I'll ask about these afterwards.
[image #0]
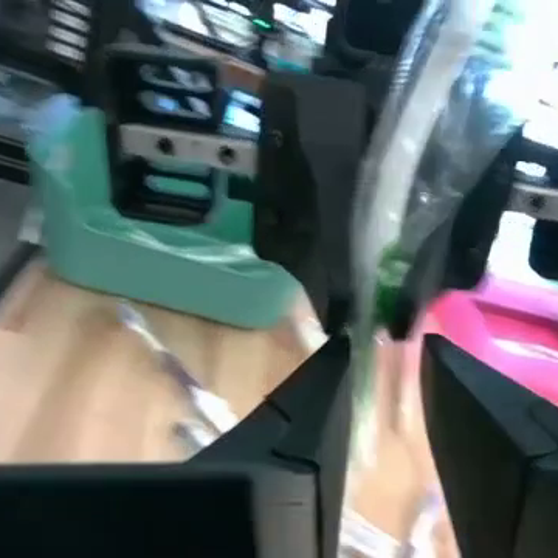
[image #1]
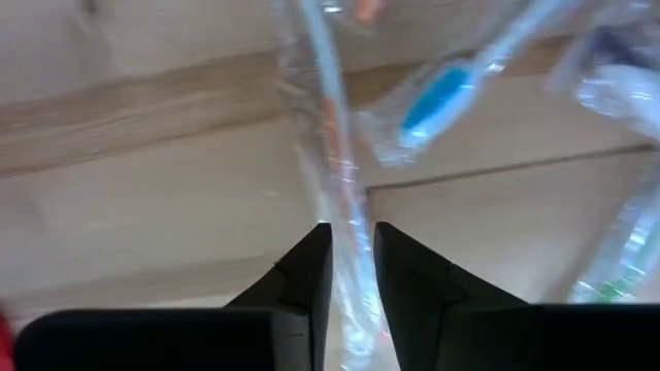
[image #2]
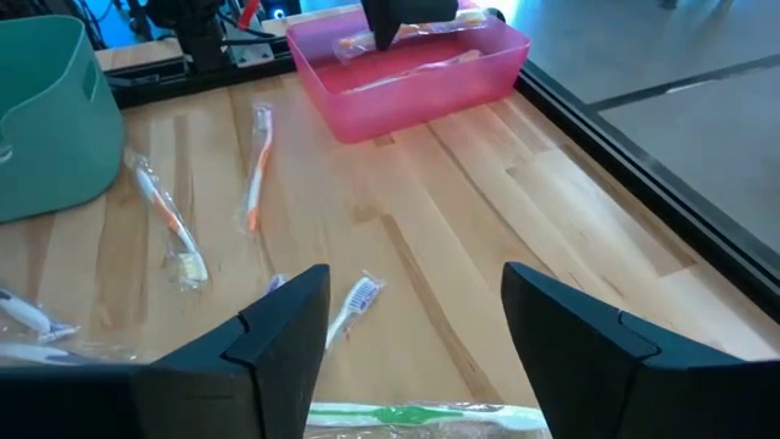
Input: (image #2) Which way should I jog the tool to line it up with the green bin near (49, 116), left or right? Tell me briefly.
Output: It's left for the green bin near (49, 116).
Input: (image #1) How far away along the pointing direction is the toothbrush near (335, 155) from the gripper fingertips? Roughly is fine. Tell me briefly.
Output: Roughly 1 in ahead of the tips.
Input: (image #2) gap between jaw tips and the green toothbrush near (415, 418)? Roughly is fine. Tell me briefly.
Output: I'd put it at 7 in.
